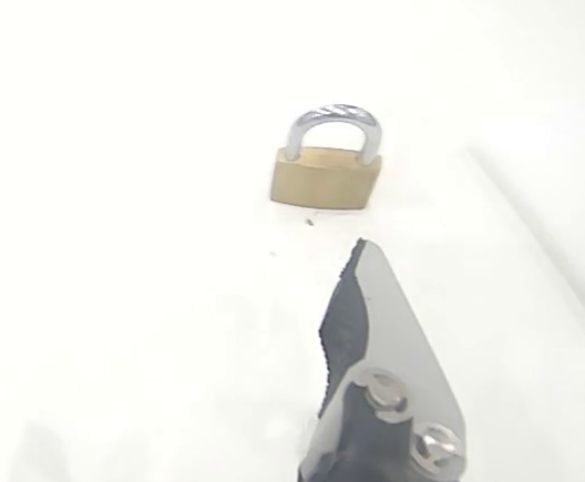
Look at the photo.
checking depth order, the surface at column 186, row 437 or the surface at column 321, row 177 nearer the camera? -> The surface at column 186, row 437, it seems.
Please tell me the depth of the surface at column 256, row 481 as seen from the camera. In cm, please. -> It's roughly 21.2 cm from the lens.
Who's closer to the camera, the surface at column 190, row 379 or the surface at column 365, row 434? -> That's the surface at column 365, row 434.
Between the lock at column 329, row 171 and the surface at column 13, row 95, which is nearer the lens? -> The lock at column 329, row 171.
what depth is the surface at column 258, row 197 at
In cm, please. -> Estimated at 27.5 cm.
